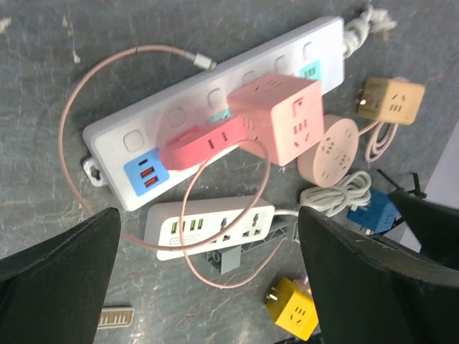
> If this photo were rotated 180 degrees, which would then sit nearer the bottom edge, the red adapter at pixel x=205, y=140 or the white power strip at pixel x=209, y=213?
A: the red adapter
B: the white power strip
A
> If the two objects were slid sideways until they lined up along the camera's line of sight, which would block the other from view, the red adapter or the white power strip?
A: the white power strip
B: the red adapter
B
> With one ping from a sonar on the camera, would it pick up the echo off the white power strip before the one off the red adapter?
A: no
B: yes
A
